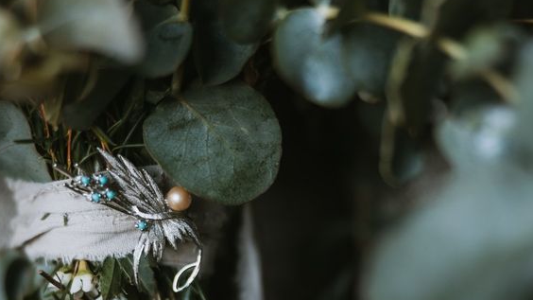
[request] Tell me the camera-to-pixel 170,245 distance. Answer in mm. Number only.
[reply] 387
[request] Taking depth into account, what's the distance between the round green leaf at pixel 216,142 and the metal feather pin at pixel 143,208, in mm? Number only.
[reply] 36
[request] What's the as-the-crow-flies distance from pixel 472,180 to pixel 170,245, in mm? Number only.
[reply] 150
